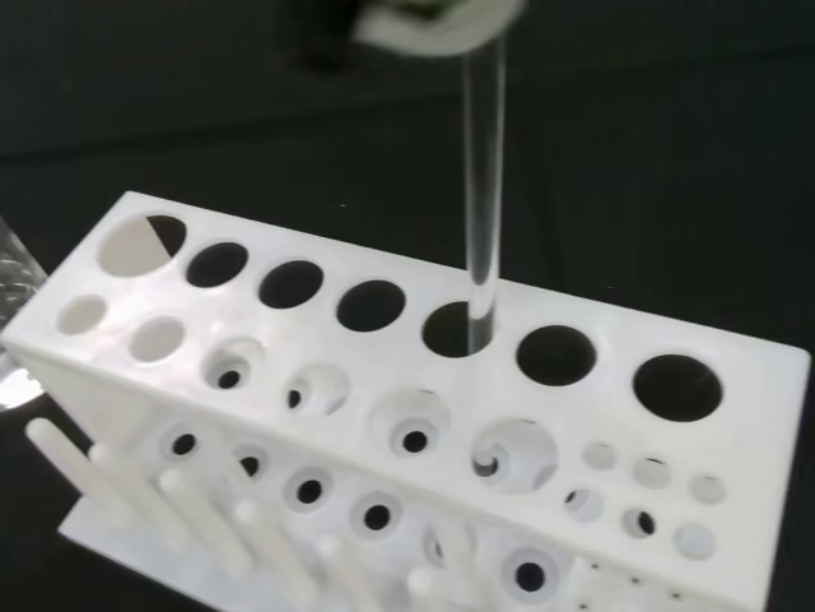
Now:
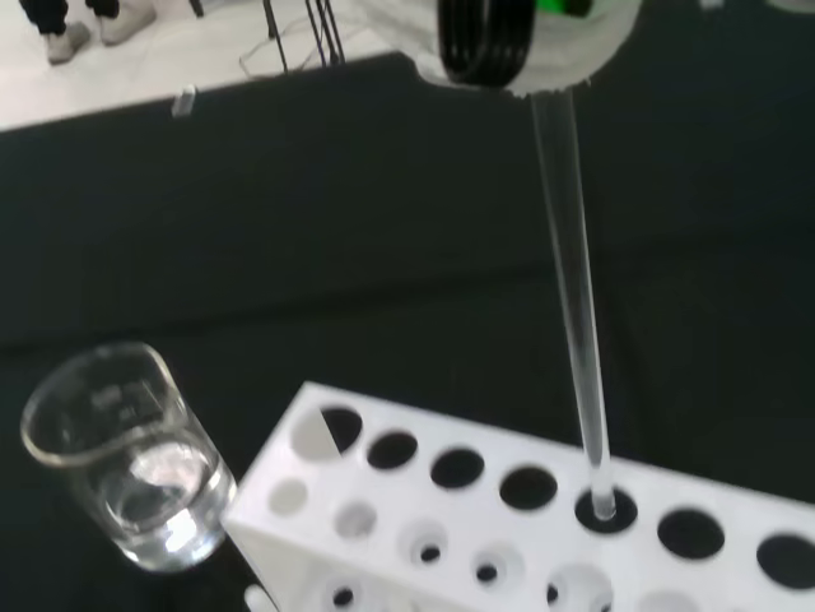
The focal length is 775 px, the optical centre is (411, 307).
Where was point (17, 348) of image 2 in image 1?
out of view
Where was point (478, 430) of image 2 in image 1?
[323, 243]
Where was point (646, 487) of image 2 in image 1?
[513, 306]
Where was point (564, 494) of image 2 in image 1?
[412, 313]
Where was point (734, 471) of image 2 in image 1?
hidden
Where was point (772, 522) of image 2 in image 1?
[657, 341]
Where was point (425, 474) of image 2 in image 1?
[251, 291]
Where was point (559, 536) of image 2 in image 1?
[398, 357]
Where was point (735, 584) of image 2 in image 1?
[600, 412]
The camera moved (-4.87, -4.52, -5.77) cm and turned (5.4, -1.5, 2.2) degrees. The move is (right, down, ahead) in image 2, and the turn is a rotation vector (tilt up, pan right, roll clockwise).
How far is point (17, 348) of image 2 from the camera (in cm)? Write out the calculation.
In image 1: out of view, so can't triangulate
Depth by eye ~ 54.9 cm
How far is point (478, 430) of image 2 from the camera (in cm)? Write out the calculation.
In image 1: (323, 243)
Lens distortion: small
With the camera's turn undone = (323, 243) rotated by (-5.4, 1.5, -2.2) degrees = (343, 319)
Shift in x = 343 - 478 = -135 px
Pixels from centre = 343 - 411 = -68 px
Depth = (focal length * move right - pixels from centre * move ahead) / shift = (775 * (-4.87) - (-68) * (-5.77)) / (-135) = (-3774.25 - 392.36) / (-135) = -4166.61 / (-135) = 30.9 cm
